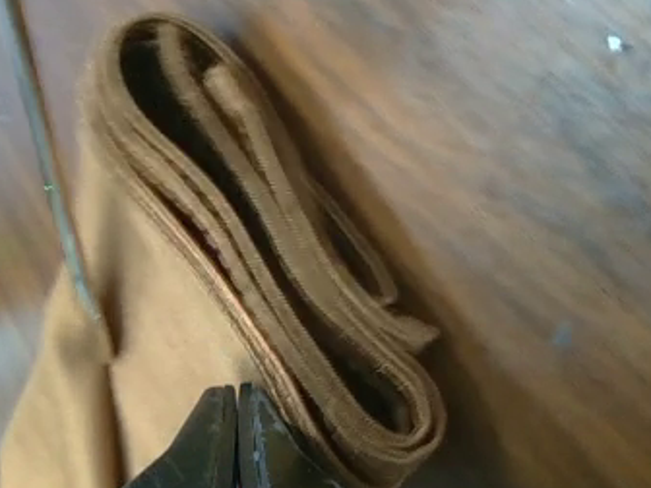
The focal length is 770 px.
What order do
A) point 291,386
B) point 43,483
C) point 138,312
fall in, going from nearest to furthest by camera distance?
point 291,386, point 138,312, point 43,483

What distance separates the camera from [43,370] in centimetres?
22.8

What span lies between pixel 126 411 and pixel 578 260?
14.6 cm

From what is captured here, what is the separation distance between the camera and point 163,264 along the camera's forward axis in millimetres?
164

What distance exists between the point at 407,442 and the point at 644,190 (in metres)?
0.047

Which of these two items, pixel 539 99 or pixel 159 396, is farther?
pixel 159 396

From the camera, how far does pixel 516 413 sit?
10.8 centimetres

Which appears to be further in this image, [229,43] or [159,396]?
[159,396]

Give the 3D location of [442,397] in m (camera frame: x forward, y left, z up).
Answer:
(0.118, -0.018, -0.024)

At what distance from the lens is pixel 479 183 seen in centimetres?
10.3

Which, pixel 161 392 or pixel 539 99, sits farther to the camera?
pixel 161 392

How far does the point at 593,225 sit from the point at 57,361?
168 millimetres

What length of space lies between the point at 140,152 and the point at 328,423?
0.054 meters

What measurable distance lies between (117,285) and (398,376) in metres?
0.097

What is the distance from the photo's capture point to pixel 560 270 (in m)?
0.097

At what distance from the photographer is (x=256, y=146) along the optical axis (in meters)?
0.121

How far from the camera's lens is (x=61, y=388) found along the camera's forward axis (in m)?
0.217

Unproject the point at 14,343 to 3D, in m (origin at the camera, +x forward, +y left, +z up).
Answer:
(0.302, 0.129, -0.041)

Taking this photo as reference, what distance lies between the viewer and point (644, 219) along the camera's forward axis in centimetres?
8.7

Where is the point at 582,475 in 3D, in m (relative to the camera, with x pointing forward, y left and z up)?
(0.102, -0.034, -0.031)

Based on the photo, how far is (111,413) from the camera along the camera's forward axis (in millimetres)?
212

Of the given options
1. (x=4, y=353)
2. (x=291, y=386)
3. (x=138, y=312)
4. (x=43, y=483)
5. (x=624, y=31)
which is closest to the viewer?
(x=624, y=31)
